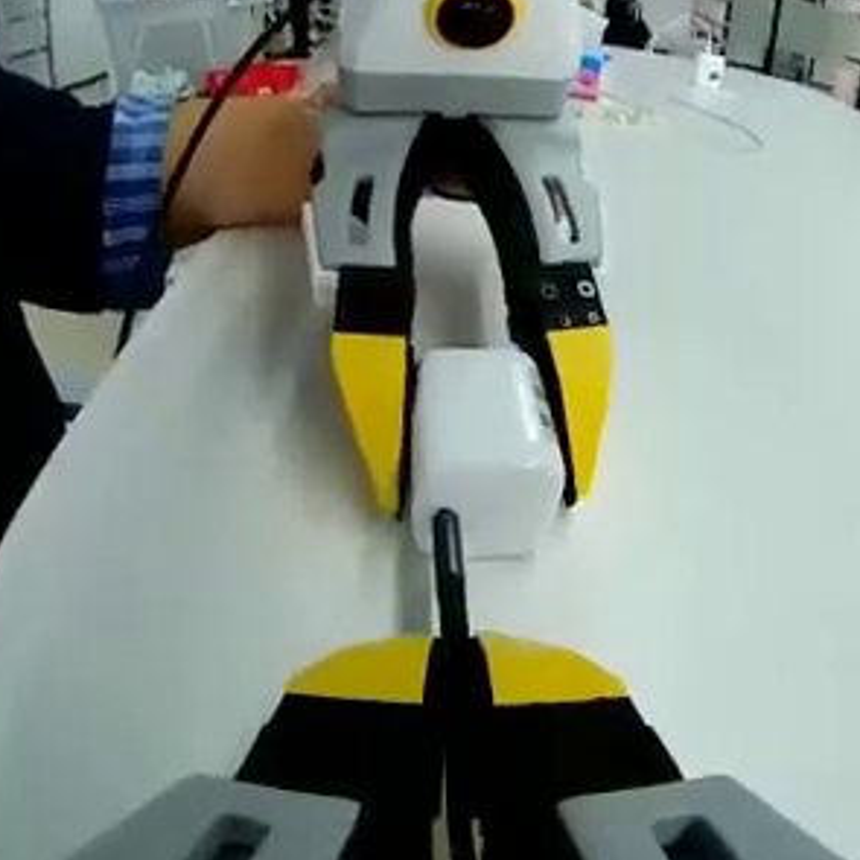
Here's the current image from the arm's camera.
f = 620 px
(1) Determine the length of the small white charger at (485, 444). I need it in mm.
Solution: 56 mm
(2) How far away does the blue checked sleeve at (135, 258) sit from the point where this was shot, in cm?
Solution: 31.0 cm
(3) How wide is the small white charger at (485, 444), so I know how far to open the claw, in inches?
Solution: 1.4 in
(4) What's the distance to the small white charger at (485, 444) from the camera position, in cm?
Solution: 14.6 cm
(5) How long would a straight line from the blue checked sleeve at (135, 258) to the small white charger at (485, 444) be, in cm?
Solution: 26.2 cm
